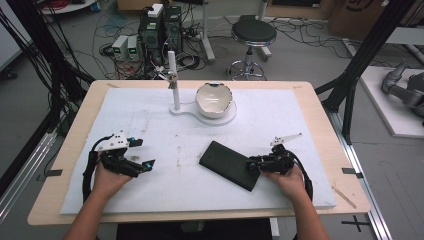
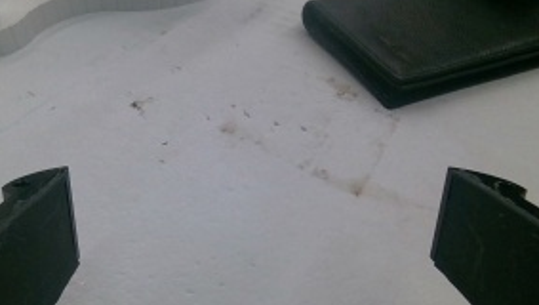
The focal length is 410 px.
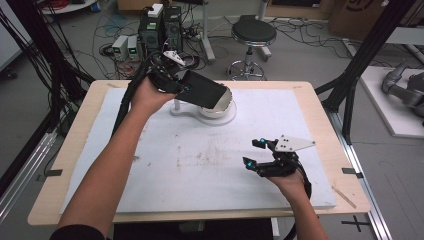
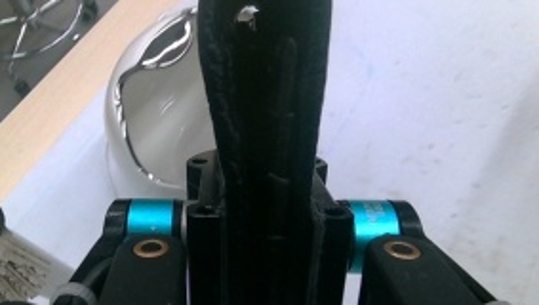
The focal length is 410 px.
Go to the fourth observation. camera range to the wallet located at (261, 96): 8.2 cm
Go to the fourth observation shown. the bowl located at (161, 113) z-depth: 24.7 cm
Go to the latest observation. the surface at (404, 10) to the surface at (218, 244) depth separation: 33.2 cm
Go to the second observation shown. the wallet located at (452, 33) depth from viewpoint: 27.0 cm
